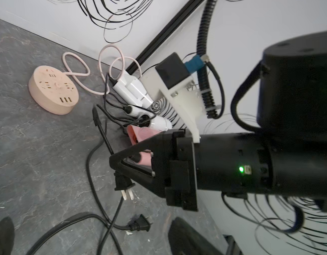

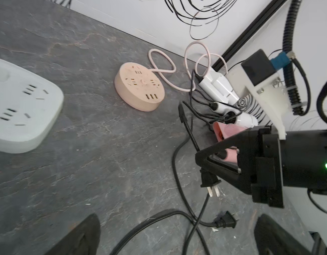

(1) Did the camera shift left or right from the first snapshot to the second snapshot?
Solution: left
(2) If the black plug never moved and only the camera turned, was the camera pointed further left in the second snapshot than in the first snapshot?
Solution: yes
